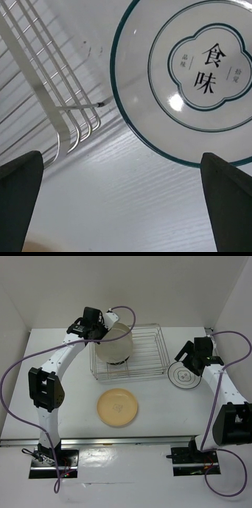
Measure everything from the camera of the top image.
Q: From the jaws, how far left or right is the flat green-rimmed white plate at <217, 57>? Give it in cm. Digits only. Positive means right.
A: 8.2
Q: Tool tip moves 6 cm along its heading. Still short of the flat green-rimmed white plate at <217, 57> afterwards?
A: yes
